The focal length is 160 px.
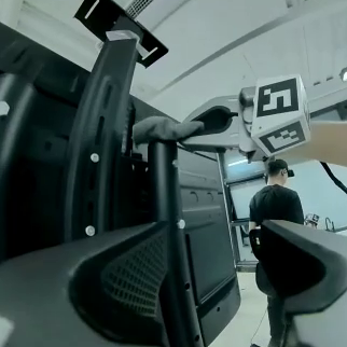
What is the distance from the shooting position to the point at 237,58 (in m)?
1.477

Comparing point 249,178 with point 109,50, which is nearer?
point 109,50

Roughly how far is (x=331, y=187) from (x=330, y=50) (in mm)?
2185

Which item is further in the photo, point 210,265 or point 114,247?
point 210,265

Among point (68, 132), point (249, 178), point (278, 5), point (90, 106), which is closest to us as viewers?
point (90, 106)

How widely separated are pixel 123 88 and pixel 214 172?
19.20 inches

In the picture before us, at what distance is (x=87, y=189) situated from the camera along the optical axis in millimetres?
204

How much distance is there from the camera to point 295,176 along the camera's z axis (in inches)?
95.03

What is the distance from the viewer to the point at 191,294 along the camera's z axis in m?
0.224

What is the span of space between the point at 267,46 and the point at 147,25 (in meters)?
1.322

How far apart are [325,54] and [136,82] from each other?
241.2cm

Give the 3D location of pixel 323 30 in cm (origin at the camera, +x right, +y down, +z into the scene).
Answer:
(155.1, -153.1, 83.7)

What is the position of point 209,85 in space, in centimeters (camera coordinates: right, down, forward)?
(45.7, -120.6, 198.1)

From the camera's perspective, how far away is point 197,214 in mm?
360

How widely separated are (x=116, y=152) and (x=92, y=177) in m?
0.053

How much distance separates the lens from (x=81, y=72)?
32.7cm

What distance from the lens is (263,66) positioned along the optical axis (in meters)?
1.541

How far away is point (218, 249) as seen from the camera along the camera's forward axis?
533 mm

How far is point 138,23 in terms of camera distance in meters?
0.311

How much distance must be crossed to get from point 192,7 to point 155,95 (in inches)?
50.34

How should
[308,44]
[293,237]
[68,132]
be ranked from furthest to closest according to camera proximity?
[308,44]
[68,132]
[293,237]

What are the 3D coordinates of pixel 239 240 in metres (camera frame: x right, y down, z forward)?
(1.290, 1.433, 3.100)

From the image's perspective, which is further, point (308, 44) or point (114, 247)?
point (308, 44)
